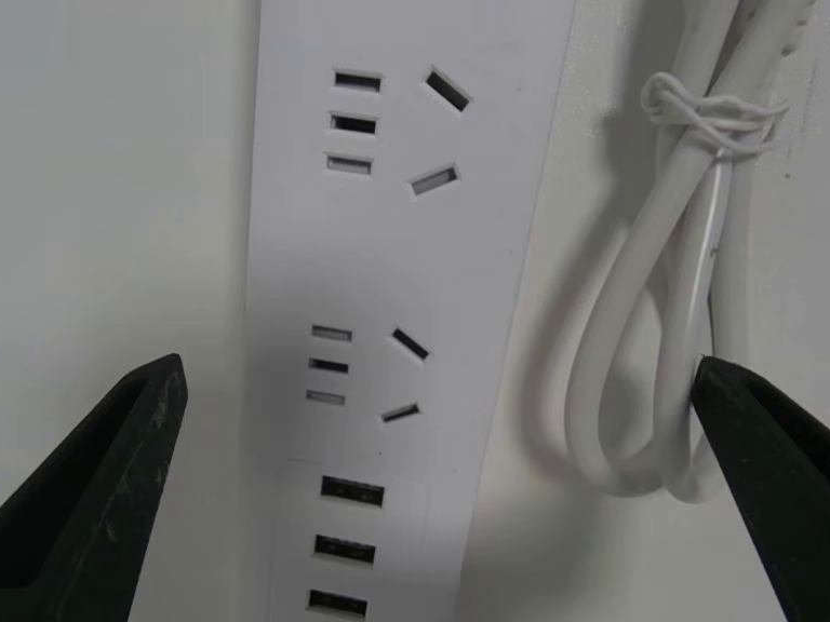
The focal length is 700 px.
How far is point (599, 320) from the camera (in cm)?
13.2
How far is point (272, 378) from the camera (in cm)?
13.3
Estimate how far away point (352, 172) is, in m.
0.116
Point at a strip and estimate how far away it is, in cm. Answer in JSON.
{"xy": [391, 325], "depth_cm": 12.4}
